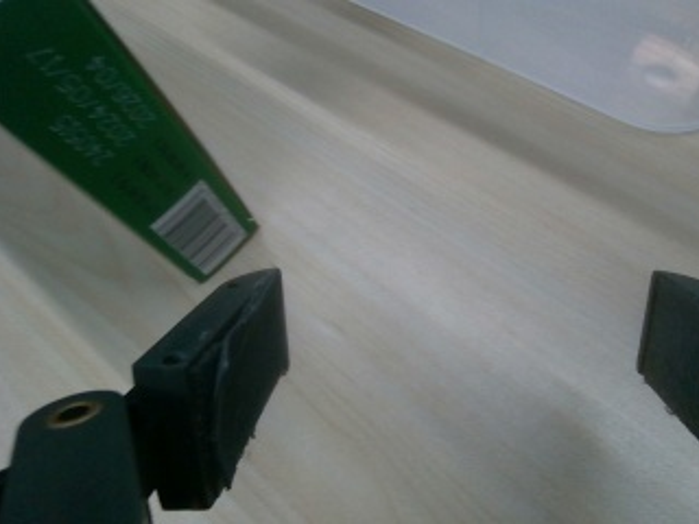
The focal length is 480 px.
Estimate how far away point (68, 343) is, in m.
0.156
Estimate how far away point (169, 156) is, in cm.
12.4
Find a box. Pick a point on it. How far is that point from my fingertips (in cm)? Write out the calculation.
Where the fingertips would meet: pixel (456, 289), depth ~ 11.2 cm
Box: pixel (51, 75), depth ~ 9.5 cm
Ahead = object depth - fingertip depth = 9.5 - 11.2 = -1.7 cm
Right of the fingertips ~ -8.3 cm
Down from the fingertips ~ -4.4 cm
Distance = sqrt(ahead**2 + right**2 + down**2) = sqrt((-1.7)**2 + (-8.3)**2 + (-4.4)**2) = 9.5 cm
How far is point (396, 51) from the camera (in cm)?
20.4
